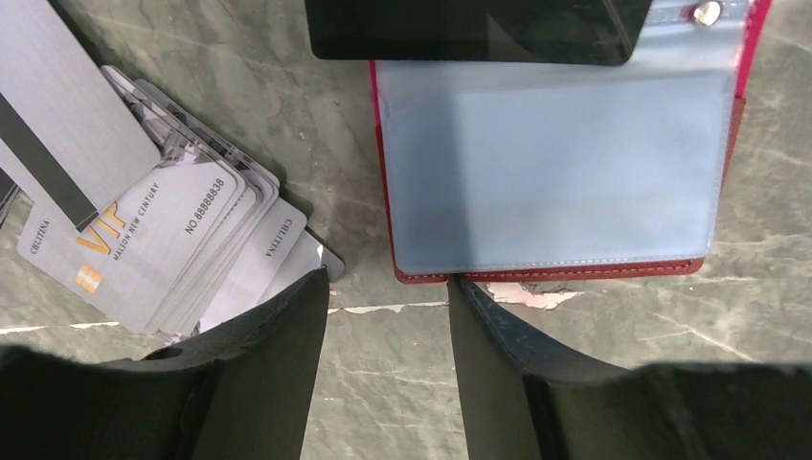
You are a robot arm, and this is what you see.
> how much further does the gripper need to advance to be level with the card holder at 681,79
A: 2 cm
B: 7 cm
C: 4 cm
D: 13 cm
A
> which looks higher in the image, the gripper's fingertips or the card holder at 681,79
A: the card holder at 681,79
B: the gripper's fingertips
A
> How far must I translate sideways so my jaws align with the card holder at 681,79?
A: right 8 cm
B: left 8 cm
A
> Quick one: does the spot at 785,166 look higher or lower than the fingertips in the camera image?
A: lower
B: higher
B
